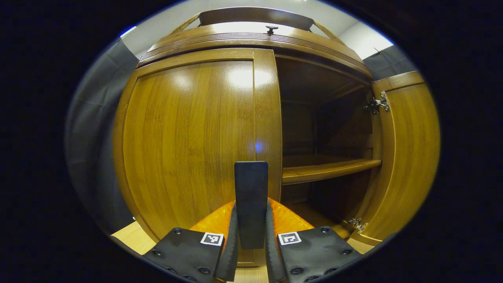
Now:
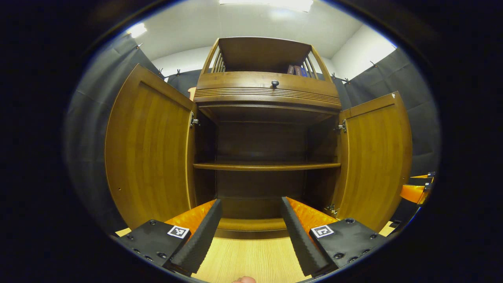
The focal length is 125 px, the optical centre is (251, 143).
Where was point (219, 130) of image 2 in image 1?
hidden
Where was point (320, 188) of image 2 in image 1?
[338, 194]
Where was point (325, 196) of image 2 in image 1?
[346, 205]
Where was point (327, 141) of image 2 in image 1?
[351, 125]
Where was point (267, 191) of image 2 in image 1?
hidden
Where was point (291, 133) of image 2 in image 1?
[294, 116]
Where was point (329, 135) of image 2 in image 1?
[355, 116]
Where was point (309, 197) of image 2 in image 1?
[320, 203]
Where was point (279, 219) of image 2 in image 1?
hidden
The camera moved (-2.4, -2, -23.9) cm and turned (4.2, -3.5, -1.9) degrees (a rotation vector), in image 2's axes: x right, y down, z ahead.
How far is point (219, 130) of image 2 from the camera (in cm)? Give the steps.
Match in image 1: hidden, so can't triangulate
Depth by eye ≈ 77.5 cm
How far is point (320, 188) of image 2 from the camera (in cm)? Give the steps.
Match in image 1: (338, 194)
Lens distortion: too large to triangulate
Depth by eye ≈ 55.1 cm
